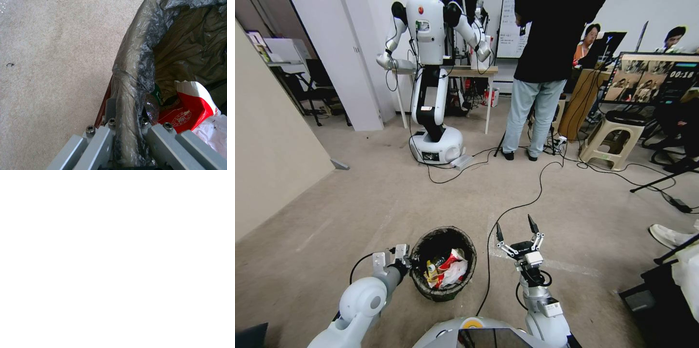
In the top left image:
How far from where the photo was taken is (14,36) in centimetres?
39.8

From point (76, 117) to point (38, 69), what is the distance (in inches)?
6.93

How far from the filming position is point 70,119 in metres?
0.358

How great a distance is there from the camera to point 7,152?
309 mm

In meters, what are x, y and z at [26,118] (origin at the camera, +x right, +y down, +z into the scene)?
(-0.257, 0.072, 0.338)

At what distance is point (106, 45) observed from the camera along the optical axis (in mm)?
446

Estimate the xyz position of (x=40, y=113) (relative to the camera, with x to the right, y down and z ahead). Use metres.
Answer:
(-0.218, 0.063, 0.346)

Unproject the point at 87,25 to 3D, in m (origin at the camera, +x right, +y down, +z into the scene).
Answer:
(-0.101, -0.181, 0.455)

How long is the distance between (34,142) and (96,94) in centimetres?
20.7

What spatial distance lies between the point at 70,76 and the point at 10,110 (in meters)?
0.188

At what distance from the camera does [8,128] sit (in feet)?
1.064

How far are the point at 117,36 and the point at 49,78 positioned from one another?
10.95 inches

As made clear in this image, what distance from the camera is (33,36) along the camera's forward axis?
407 mm

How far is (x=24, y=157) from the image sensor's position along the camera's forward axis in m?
0.313

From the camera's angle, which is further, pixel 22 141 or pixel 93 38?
pixel 93 38

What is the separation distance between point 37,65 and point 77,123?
202 mm

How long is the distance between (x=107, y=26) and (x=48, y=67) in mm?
251

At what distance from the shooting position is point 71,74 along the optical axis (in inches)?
15.52

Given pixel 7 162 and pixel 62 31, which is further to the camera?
pixel 62 31

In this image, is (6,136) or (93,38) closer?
(6,136)

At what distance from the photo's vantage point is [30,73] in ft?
1.219
